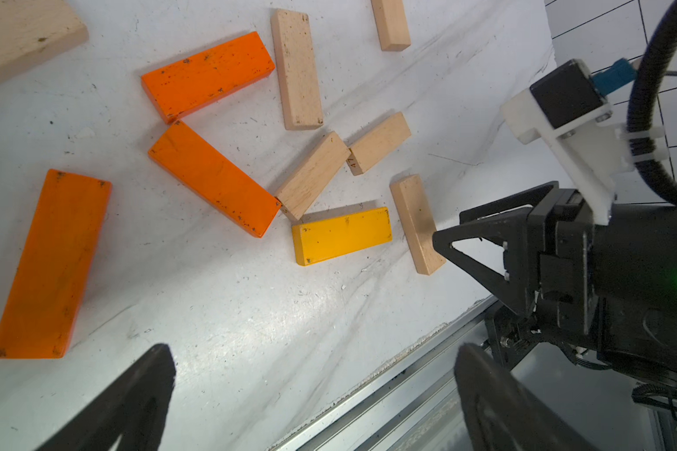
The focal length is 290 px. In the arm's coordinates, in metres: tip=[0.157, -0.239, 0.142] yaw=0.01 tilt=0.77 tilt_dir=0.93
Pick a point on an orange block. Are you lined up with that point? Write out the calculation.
Orange block: at (49, 284)
Going straight down, the gripper lands at: (212, 288)
Offset right in the picture ≈ -0.086 m
Offset up in the picture ≈ 0.013 m
Picture right, in the arm's axes = (cos(yaw), sin(yaw)) = (cos(0.01), sin(0.01)) = (1.000, 0.010)
Picture up, in the arm's axes = (-sin(yaw), cos(yaw)) = (-0.010, 1.000)
Move = offset right * picture right + offset up * picture up = -0.086 * (1.000, 0.010) + 0.013 * (-0.010, 1.000) = (-0.086, 0.012) m
Target = tip + move = (0.157, -0.239) + (-0.086, 0.012) = (0.071, -0.227) m
Distance to move = sqrt((-0.086)^2 + 0.012^2) = 0.087 m
Lined up (within 0.02 m)? 0.087 >= 0.02, so no
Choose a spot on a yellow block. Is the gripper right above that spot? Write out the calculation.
Yellow block: at (329, 238)
Going straight down, the gripper lands at: (212, 288)
Offset right in the picture ≈ 0.085 m
Offset up in the picture ≈ 0.031 m
Picture right, in the arm's axes = (cos(yaw), sin(yaw)) = (cos(0.01), sin(0.01)) = (1.000, 0.010)
Picture up, in the arm's axes = (-sin(yaw), cos(yaw)) = (-0.010, 1.000)
Move = offset right * picture right + offset up * picture up = 0.085 * (1.000, 0.010) + 0.031 * (-0.010, 1.000) = (0.085, 0.032) m
Target = tip + move = (0.157, -0.239) + (0.085, 0.032) = (0.242, -0.207) m
Distance to move = sqrt(0.085^2 + 0.032^2) = 0.091 m
Lined up (within 0.02 m)? 0.091 >= 0.02, so no
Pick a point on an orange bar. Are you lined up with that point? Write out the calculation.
Orange bar: at (183, 152)
Going straight down, the gripper lands at: (212, 288)
Offset right in the picture ≈ -0.024 m
Offset up in the picture ≈ 0.083 m
Picture right, in the arm's axes = (cos(yaw), sin(yaw)) = (cos(0.01), sin(0.01)) = (1.000, 0.010)
Picture up, in the arm's axes = (-sin(yaw), cos(yaw)) = (-0.010, 1.000)
Move = offset right * picture right + offset up * picture up = -0.024 * (1.000, 0.010) + 0.083 * (-0.010, 1.000) = (-0.025, 0.083) m
Target = tip + move = (0.157, -0.239) + (-0.025, 0.083) = (0.132, -0.156) m
Distance to move = sqrt((-0.025)^2 + 0.083^2) = 0.087 m
Lined up (within 0.02 m)? 0.087 >= 0.02, so no
